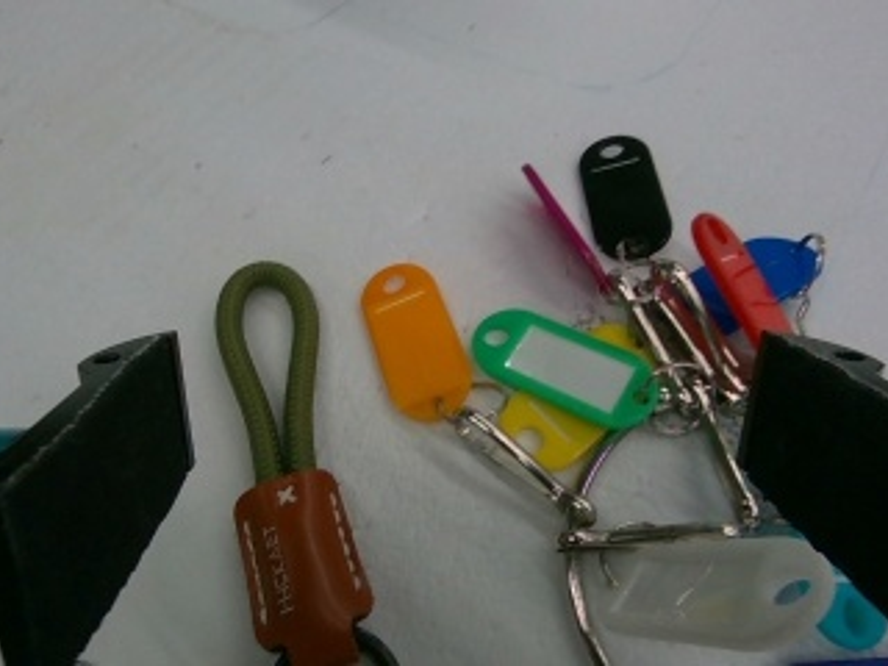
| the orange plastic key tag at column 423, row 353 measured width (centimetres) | 2 |
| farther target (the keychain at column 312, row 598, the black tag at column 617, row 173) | black tag |
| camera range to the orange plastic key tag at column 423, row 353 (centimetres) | 15 |
